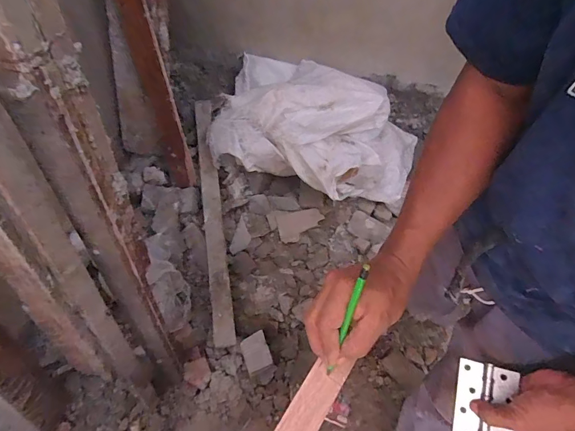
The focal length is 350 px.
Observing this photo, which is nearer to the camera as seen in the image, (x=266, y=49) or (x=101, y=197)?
(x=101, y=197)

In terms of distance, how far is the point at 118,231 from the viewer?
0.596 m

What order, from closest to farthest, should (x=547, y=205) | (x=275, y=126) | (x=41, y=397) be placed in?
(x=547, y=205) → (x=41, y=397) → (x=275, y=126)

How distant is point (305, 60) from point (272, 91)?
250 mm

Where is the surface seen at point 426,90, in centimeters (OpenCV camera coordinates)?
(58.2, -52.6, 142.5)

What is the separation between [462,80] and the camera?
360 millimetres

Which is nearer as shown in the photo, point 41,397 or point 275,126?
point 41,397

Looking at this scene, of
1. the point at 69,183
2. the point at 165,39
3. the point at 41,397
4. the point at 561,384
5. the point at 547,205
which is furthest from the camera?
the point at 165,39

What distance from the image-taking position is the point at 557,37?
236 millimetres

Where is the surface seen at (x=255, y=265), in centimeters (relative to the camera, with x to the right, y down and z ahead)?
(-10.8, 17.1, 125.5)

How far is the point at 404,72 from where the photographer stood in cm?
137.2

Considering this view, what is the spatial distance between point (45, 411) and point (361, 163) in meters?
1.135

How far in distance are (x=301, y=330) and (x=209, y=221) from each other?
1.536 feet

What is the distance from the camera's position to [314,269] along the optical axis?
1251 millimetres

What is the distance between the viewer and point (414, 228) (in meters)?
0.387

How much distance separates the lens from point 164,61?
108.8 centimetres

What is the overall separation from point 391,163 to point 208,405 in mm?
1004

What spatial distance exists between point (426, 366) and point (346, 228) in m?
0.512

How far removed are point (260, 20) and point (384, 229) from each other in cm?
85.9

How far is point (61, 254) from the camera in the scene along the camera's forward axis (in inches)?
21.57

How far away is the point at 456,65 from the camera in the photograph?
4.493ft

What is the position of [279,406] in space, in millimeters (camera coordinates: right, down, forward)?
(-21, 554, 1066)

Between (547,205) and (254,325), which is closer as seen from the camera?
(547,205)
